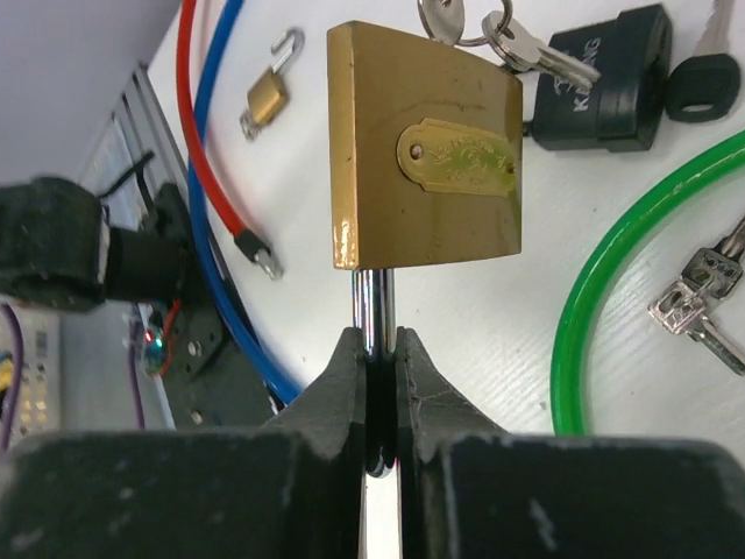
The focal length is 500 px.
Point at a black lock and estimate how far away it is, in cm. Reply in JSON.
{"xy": [607, 117], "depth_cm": 20.4}
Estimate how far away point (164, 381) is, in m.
0.440
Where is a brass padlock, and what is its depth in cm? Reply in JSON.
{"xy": [424, 99], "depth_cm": 11.2}
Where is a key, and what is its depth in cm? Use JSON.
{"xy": [712, 273], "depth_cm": 19.1}
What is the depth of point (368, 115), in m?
0.104
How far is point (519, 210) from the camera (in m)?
0.139
